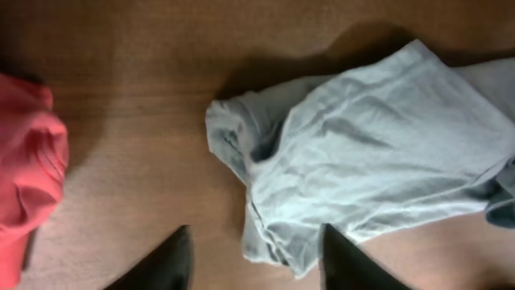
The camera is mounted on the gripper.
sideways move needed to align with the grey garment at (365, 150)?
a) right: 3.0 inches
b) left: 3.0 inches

a)

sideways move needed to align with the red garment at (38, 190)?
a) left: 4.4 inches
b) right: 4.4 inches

a)

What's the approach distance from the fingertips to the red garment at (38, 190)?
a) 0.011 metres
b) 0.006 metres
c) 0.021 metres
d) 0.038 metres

d)

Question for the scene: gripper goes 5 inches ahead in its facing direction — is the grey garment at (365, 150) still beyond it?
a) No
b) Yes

a)

